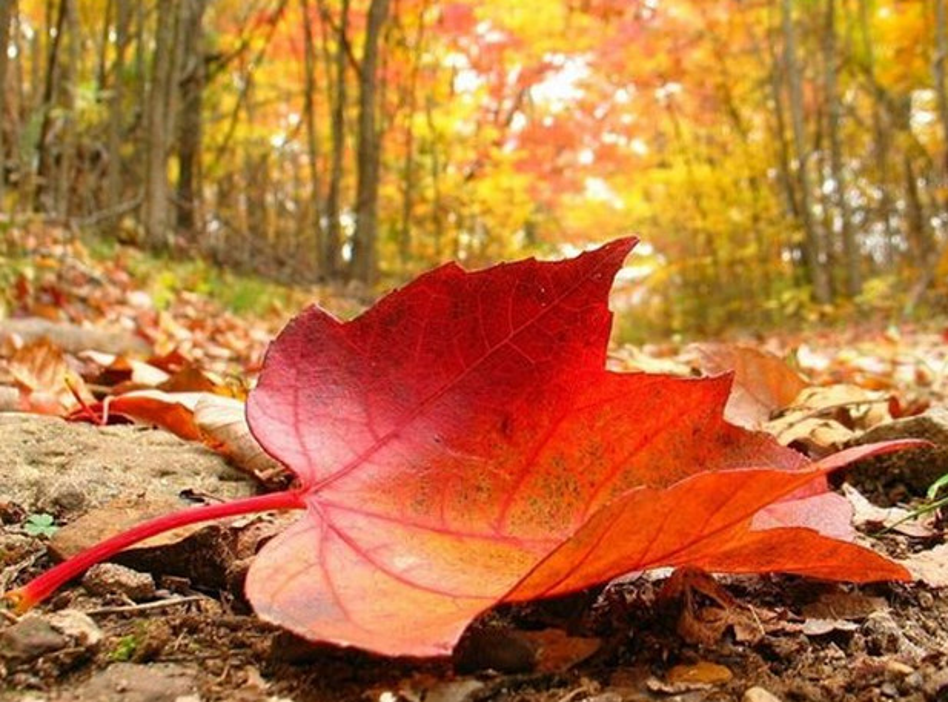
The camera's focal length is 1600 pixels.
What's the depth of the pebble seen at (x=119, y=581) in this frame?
The pebble seen at (x=119, y=581) has a depth from the camera of 24.1 centimetres.
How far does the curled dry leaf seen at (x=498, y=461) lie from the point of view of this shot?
The curled dry leaf seen at (x=498, y=461) lies at roughly 23.2 centimetres from the camera.
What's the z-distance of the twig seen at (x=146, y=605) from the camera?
In camera coordinates, the twig seen at (x=146, y=605) has a depth of 23.5 centimetres.
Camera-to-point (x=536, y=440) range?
The camera sees point (x=536, y=440) at a depth of 23.3 centimetres.
